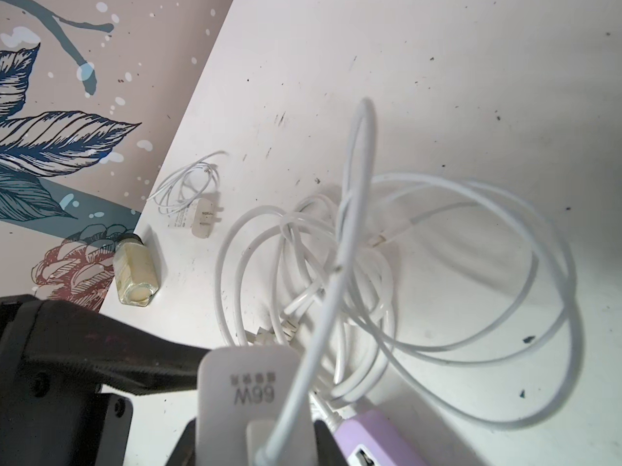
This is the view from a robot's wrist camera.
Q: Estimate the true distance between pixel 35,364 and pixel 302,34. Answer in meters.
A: 0.398 m
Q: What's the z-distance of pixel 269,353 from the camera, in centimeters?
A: 8.7 cm
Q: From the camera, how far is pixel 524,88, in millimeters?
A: 244 mm
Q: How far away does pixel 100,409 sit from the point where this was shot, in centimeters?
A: 12.4 cm
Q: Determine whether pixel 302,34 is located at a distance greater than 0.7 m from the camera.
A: No
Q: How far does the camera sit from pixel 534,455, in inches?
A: 7.4 in
